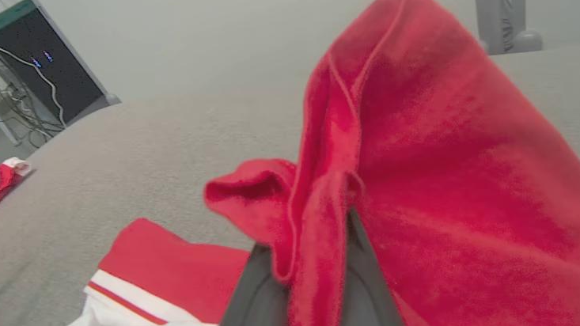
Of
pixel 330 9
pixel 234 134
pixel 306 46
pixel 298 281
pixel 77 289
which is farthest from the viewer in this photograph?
pixel 306 46

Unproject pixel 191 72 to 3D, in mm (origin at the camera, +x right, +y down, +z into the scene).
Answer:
(-235, -215, 936)

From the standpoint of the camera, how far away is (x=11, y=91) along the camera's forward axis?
5.910 ft

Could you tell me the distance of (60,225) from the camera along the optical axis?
378 mm

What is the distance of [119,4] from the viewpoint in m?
0.875

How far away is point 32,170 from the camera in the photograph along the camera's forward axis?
538 mm

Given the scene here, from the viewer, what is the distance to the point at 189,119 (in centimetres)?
46.2

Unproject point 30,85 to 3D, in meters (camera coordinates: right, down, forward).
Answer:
(-1.155, -0.347, 1.770)

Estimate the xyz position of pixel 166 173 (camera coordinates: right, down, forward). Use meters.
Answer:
(-0.116, 0.010, 0.373)

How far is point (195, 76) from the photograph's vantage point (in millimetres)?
937

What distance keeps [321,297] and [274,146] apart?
270 mm

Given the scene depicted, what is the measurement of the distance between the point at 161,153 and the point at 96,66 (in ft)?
2.645

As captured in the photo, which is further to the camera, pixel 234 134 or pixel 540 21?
pixel 540 21

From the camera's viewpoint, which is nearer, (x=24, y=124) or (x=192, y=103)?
(x=192, y=103)

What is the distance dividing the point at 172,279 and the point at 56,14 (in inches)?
39.76

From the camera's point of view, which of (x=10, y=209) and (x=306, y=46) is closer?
(x=10, y=209)

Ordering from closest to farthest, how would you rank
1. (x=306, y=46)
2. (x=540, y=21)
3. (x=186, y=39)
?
(x=540, y=21) < (x=306, y=46) < (x=186, y=39)

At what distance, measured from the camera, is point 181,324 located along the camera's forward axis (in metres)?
0.199

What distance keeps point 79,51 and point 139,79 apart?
182 mm

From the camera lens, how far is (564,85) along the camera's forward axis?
0.883 ft

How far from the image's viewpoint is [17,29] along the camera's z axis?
1704mm

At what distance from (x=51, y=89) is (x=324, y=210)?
6.946ft

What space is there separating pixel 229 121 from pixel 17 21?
1792 mm
